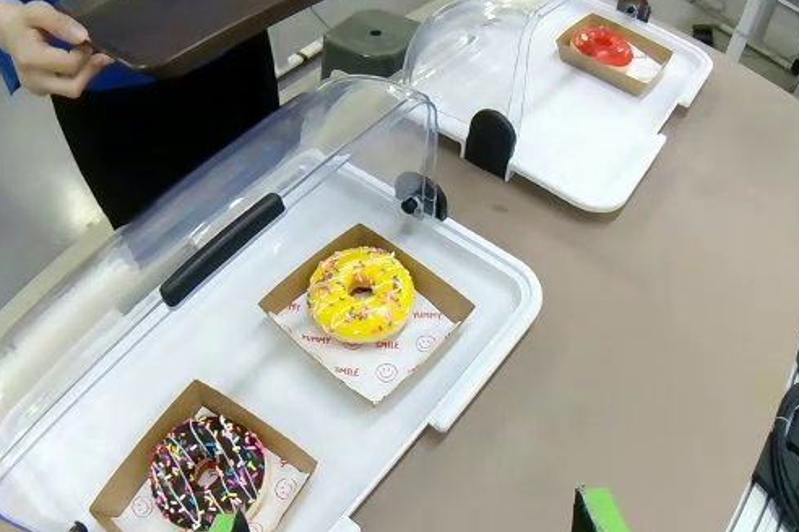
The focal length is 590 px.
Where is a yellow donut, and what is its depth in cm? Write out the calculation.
Location: (375, 317)
Endpoints: (309, 295), (413, 295)
Span in the image = 413 - 309 = 104 px
Real span ~ 9.0 cm
Depth = focal length * real span / span in the image = 590 * 9.0 / 104 = 51.1 cm
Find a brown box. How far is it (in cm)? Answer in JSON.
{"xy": [129, 476], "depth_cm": 43.1}
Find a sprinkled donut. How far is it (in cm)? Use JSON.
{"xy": [208, 463], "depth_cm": 42.1}
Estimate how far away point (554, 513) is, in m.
0.448
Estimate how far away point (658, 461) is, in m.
0.468
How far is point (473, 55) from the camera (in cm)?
54.9
